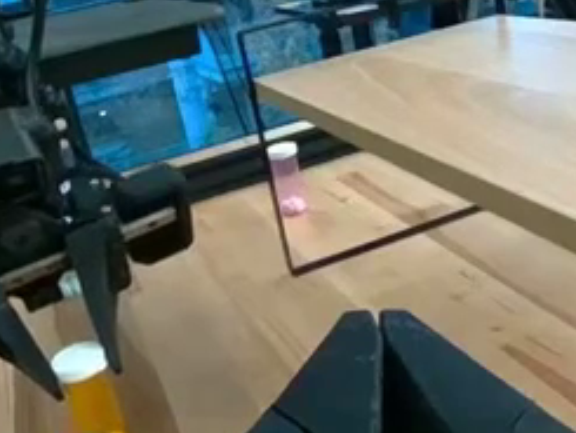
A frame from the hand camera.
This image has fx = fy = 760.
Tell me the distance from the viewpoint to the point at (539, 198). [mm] About 234 millimeters.
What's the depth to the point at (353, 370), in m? About 0.084 meters.
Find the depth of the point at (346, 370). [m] About 0.084 meters.
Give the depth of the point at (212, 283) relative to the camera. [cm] About 57.8 centimeters.
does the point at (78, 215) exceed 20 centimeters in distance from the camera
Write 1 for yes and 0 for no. 1
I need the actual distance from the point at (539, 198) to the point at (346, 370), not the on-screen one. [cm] About 16.9 centimeters.
